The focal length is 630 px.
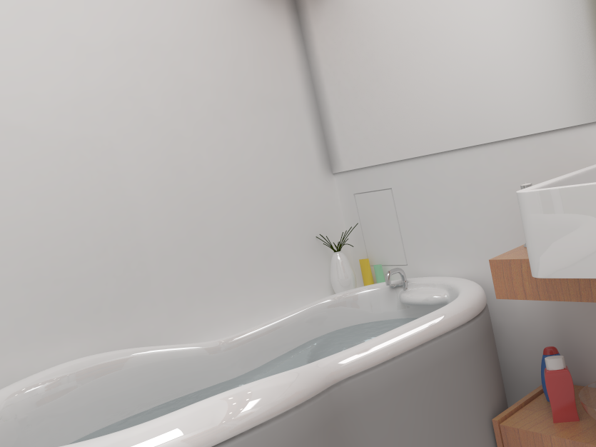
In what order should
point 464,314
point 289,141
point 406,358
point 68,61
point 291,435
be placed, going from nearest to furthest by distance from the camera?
point 291,435 < point 406,358 < point 464,314 < point 68,61 < point 289,141

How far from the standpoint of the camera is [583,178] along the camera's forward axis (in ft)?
5.61

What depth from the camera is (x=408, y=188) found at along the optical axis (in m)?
2.56

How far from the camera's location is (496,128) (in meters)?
2.16

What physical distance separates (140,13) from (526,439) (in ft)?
6.54

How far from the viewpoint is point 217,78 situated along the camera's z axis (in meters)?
2.56

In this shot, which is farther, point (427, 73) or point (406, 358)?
point (427, 73)

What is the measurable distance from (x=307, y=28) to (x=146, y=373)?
63.7 inches

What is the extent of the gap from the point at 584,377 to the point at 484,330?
15.9 inches

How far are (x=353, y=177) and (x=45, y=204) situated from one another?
1.28 meters

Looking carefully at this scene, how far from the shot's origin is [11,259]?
2.07 m

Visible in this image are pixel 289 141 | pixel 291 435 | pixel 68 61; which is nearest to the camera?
pixel 291 435

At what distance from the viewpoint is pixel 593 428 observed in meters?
1.83

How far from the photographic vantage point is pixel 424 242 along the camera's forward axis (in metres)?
2.55

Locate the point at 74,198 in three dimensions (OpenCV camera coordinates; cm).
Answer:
(-77, -9, 220)

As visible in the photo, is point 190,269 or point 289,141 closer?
point 190,269

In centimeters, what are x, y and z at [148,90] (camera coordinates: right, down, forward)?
(-56, -50, 239)

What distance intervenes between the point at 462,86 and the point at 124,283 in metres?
1.39

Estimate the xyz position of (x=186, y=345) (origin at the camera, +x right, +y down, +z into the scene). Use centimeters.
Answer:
(-38, 42, 218)

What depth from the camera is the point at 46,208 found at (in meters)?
2.14

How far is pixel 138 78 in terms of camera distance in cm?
237

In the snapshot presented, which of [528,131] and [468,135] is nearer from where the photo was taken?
[528,131]

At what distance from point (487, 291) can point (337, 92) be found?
1057 mm
